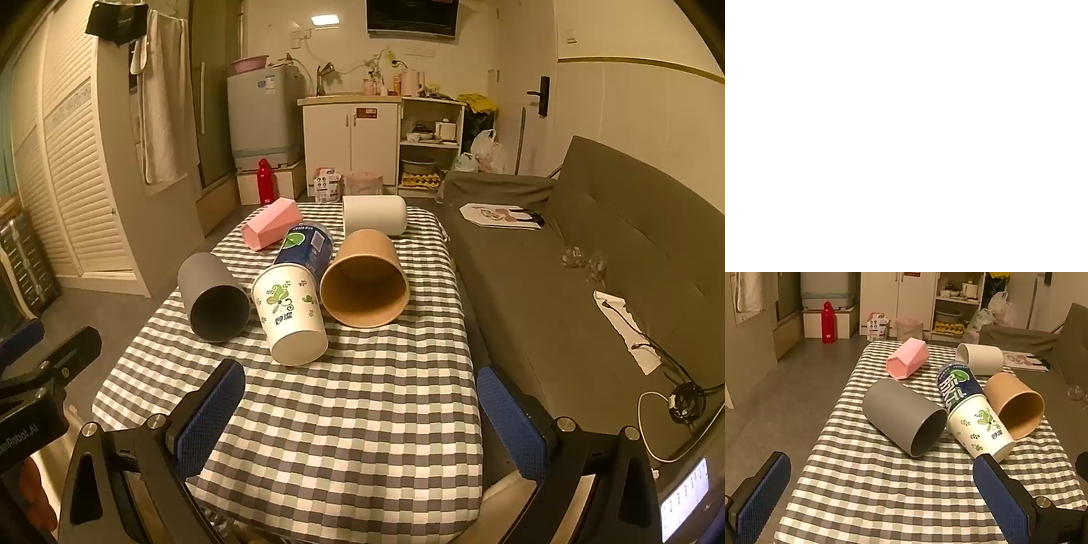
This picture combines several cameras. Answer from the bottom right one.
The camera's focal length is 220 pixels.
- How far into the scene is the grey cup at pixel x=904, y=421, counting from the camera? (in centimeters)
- 25.2 cm
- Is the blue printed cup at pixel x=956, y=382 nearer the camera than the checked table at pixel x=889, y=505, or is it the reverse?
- the checked table
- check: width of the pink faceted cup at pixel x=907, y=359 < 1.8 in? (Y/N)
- N
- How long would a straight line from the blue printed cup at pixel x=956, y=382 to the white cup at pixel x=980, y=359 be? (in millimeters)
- 163 mm
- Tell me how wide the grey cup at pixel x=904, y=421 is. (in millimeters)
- 66 mm
